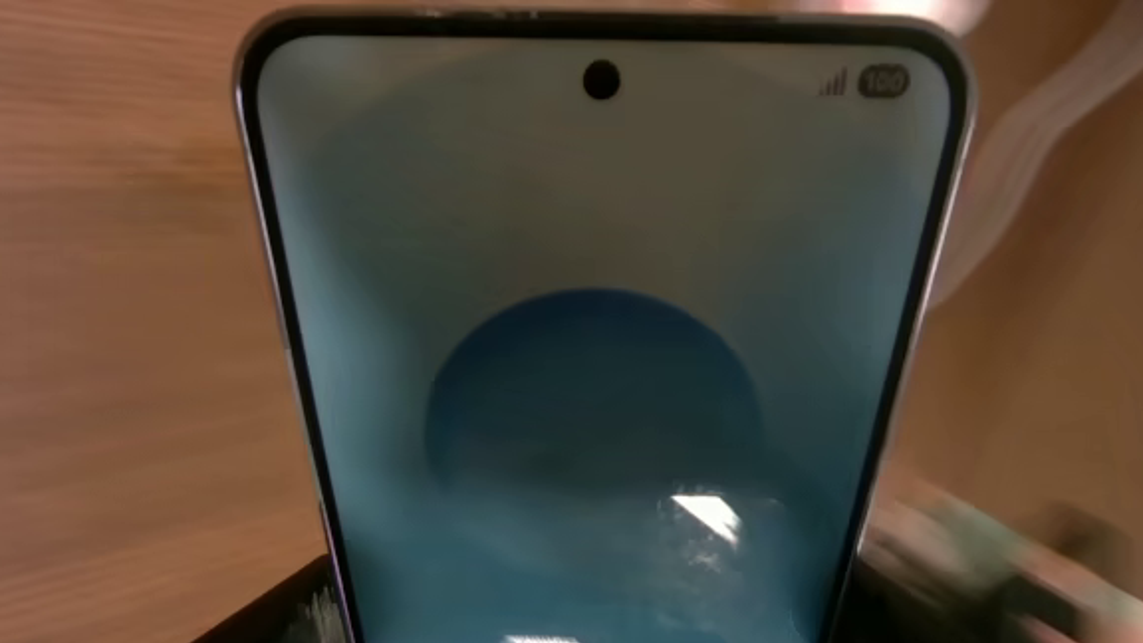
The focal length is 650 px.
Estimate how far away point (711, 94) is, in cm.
6.4
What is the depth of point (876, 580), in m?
0.08
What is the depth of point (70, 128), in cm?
16.1
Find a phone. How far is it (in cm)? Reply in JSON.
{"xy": [604, 207], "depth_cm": 7.0}
